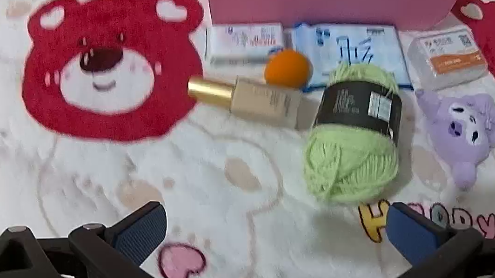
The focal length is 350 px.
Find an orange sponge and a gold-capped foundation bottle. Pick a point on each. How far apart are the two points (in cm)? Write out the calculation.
Orange sponge: at (288, 67), depth: about 32.5 cm
Gold-capped foundation bottle: at (256, 101), depth: about 31.4 cm
Difference in the image plane: about 4.5 cm
Depth difference = 32.5 - 31.4 = 1.1 cm
Straight-line distance = sqrt(difference in the image plane^2 + depth difference^2) = sqrt(4.5^2 + 1.1^2) = 4.6 cm
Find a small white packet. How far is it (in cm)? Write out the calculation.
Pixel: (246, 43)
Edge pixels: (206, 45), (284, 44)
Size in pixels = sqrt((284 - 206)^2 + (45 - 44)^2) = 78 px
Real size: about 8.1 cm
Distance = focal length * real size / size in pixels = 350 * 8.1 / 78 = 36.3 cm
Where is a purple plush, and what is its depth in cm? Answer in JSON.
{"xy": [463, 129], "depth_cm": 30.6}
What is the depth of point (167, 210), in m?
0.279
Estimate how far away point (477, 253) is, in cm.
8.1
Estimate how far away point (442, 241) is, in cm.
9.6
